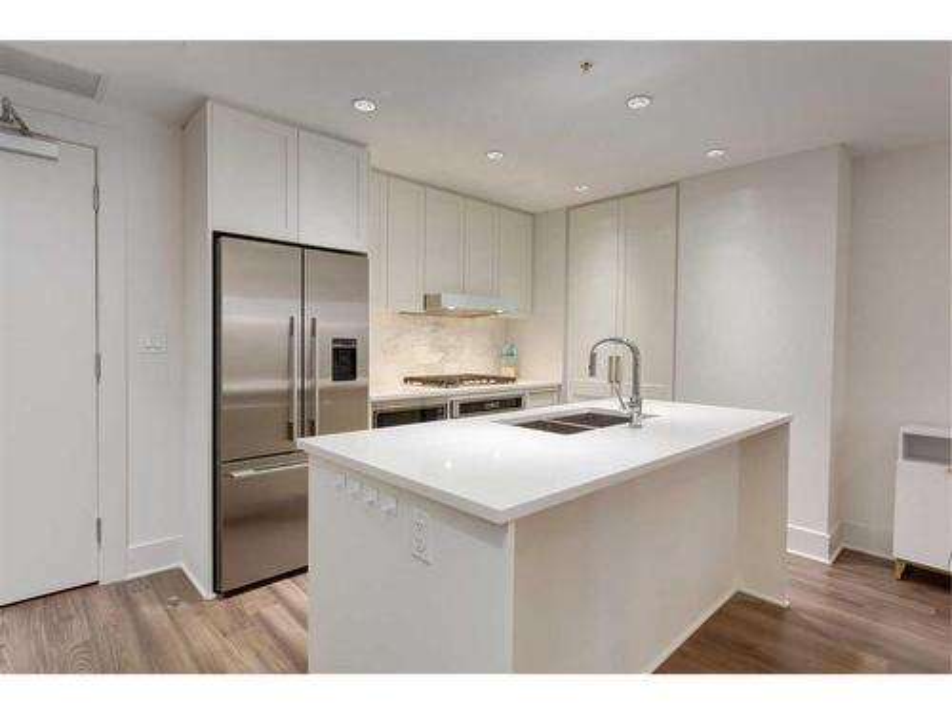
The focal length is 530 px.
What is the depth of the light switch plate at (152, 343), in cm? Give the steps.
Edge pixels: (137, 343), (167, 343)
True size ≈ 16.4 cm
Apparent size = 167 - 137 = 30 px
Depth = focal length × true size / apparent size = 530 × 16.4 / 30 = 289.7 cm
